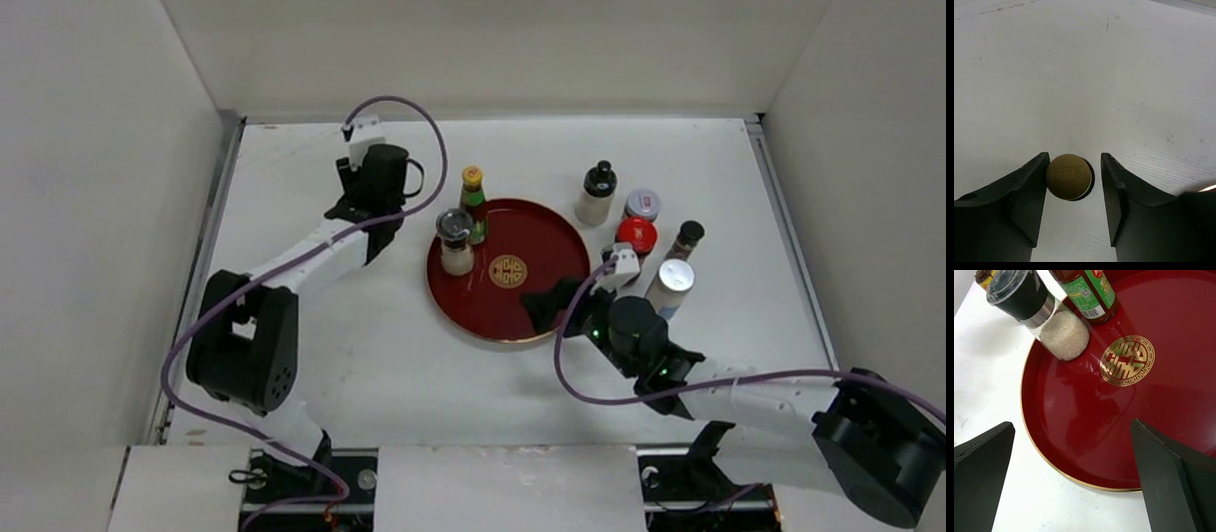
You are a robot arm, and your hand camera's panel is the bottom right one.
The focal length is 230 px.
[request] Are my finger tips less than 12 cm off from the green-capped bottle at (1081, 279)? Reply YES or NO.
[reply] NO
